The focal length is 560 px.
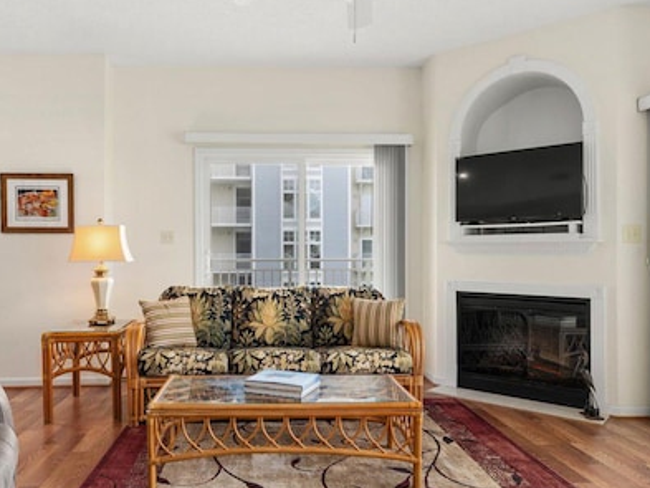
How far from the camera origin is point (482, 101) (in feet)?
15.2

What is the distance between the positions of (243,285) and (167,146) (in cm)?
137

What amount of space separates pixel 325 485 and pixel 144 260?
2821mm

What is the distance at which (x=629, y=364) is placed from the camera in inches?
158

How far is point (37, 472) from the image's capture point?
2.54 meters

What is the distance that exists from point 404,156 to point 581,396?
230cm

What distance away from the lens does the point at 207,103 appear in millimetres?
4799

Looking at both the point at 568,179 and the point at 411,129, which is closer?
the point at 568,179

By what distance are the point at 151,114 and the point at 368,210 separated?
208 centimetres

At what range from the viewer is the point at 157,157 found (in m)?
4.72

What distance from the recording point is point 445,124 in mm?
4736

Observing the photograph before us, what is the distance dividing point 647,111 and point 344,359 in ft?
8.46

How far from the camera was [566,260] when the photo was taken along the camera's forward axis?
418cm

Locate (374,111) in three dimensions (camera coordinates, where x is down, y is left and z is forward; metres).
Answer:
(-1.13, -0.40, 5.02)

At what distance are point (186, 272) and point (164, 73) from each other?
1710 mm

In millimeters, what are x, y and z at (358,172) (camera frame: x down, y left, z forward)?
(-632, -273, 5167)

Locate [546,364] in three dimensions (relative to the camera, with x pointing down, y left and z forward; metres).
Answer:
(0.88, -1.58, 4.28)

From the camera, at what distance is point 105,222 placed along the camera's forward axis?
14.6ft

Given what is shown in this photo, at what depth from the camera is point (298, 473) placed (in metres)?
2.63
